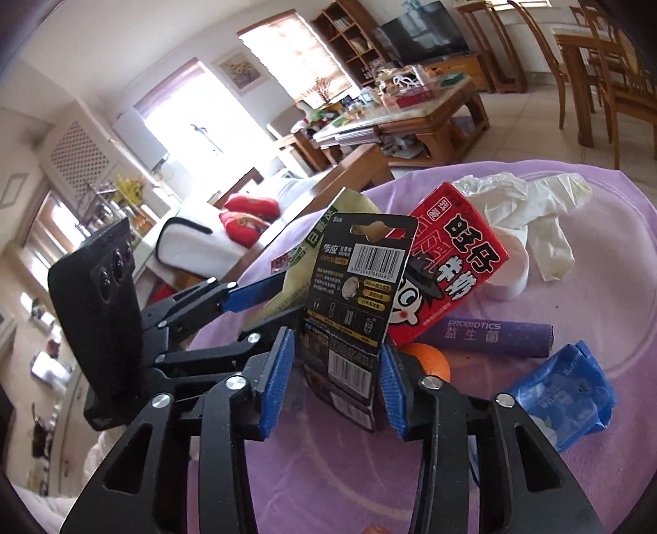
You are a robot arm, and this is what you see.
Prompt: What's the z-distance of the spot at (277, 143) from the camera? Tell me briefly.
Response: The camera sees the spot at (277, 143) at a depth of 2965 millimetres.

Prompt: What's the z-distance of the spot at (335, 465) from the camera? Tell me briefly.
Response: The camera sees the spot at (335, 465) at a depth of 133 millimetres.

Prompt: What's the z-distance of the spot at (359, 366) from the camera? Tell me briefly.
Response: The camera sees the spot at (359, 366) at a depth of 113 millimetres.

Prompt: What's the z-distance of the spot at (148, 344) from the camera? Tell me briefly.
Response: The camera sees the spot at (148, 344) at a depth of 117 millimetres.

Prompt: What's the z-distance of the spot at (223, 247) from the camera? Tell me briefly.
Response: The camera sees the spot at (223, 247) at a depth of 866 millimetres.

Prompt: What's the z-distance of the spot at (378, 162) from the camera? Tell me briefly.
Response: The camera sees the spot at (378, 162) at a depth of 894 millimetres.

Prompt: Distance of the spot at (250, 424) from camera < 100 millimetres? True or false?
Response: True

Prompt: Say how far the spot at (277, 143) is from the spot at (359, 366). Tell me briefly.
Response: Straight-line distance, the spot at (277, 143) to the spot at (359, 366): 3421 millimetres.

